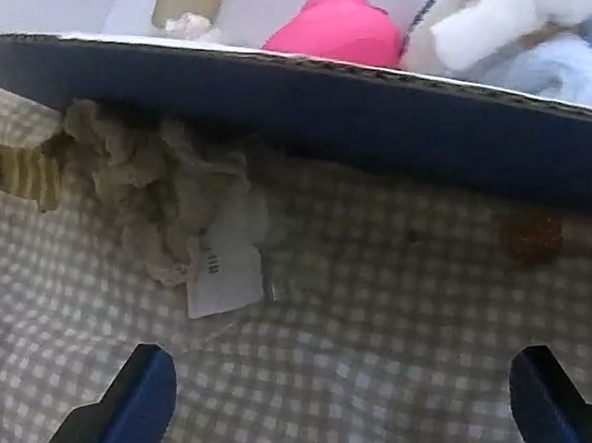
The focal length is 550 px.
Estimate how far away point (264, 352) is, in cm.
17.0
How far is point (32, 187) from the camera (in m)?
0.215
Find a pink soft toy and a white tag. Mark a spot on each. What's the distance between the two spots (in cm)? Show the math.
Pink soft toy: at (339, 27), depth: about 17.1 cm
White tag: at (225, 284), depth: about 18.2 cm
Offset across the image: about 9.3 cm
Depth offset = 18.2 - 17.1 = 1.1 cm
Total distance = sqrt(offset across the image^2 + depth offset^2) = sqrt(9.3^2 + 1.1^2) = 9.4 cm
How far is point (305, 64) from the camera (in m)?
0.084
